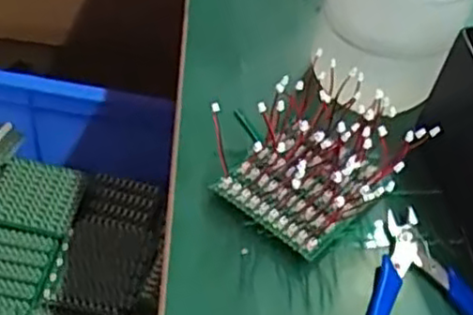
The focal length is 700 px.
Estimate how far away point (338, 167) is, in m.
0.396
